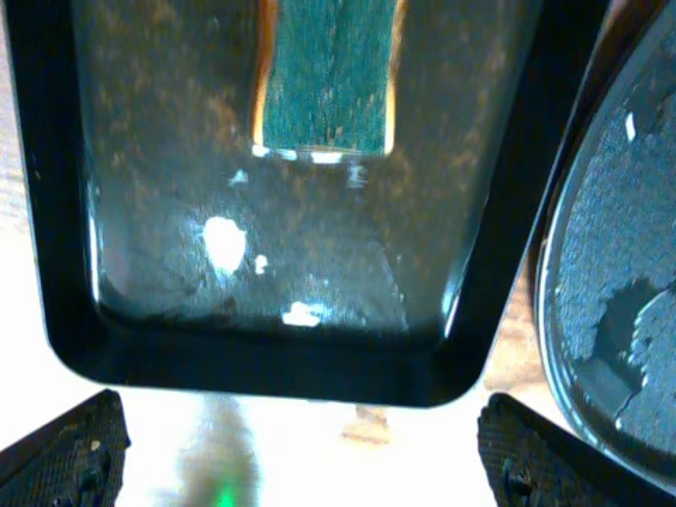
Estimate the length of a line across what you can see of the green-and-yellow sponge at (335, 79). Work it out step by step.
True size ≈ 4.3 cm
Opposite edges: (267, 76), (390, 82)
Size in pixels = √((390 - 267)² + (82 - 76)²) = 123 px
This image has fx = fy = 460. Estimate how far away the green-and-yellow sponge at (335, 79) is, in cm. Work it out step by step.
Depth = focal length · true size / size in pixels = 460 · 4.3 / 123 = 16.1 cm
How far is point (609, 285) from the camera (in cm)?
22.7
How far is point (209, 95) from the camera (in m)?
0.185
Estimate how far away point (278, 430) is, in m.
0.270
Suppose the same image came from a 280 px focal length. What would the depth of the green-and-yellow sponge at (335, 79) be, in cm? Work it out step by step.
Depth = focal length · true size / size in pixels = 280 · 4.3 / 123 = 9.8 cm
